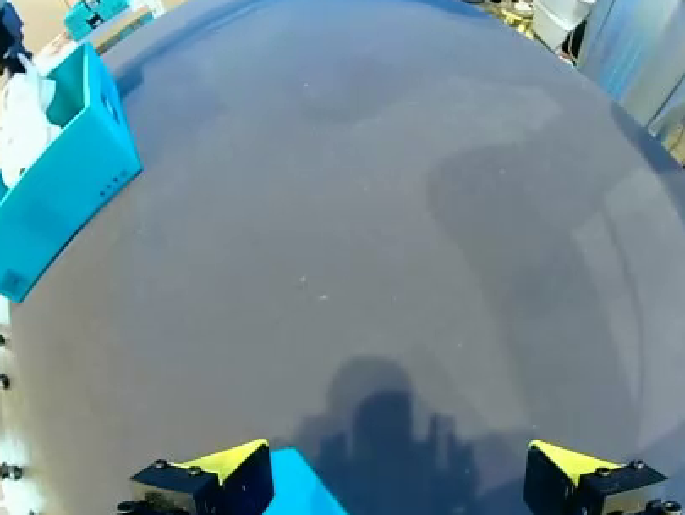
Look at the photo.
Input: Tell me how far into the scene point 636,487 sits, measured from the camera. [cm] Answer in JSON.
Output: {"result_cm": 5}
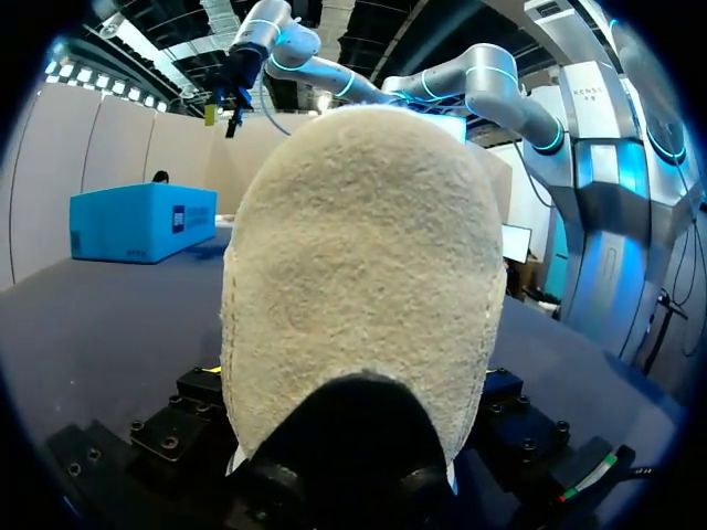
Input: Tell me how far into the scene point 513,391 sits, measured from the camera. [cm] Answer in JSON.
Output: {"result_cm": 6}
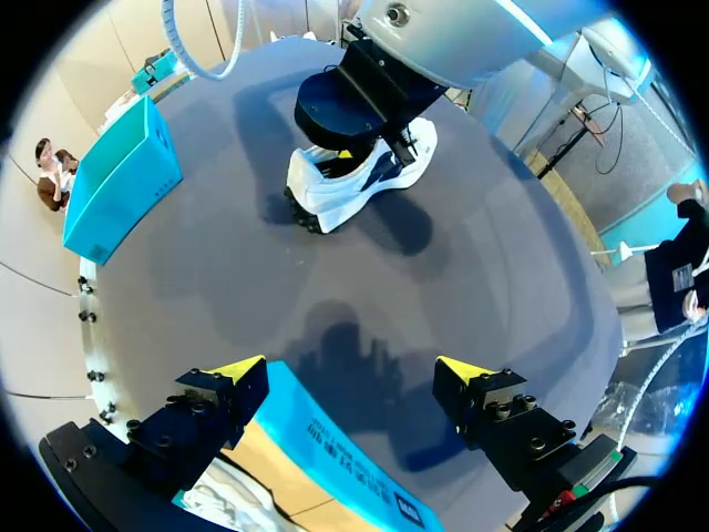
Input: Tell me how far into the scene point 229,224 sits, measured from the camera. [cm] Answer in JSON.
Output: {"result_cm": 34}
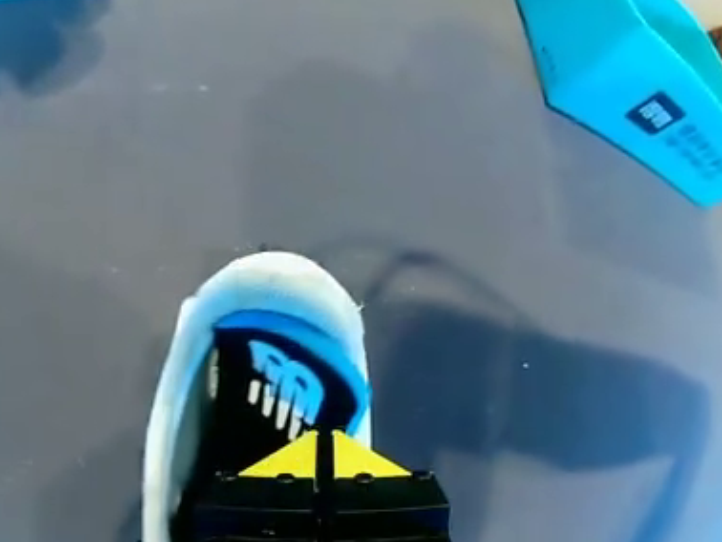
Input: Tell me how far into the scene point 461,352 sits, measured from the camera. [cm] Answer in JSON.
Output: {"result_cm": 25}
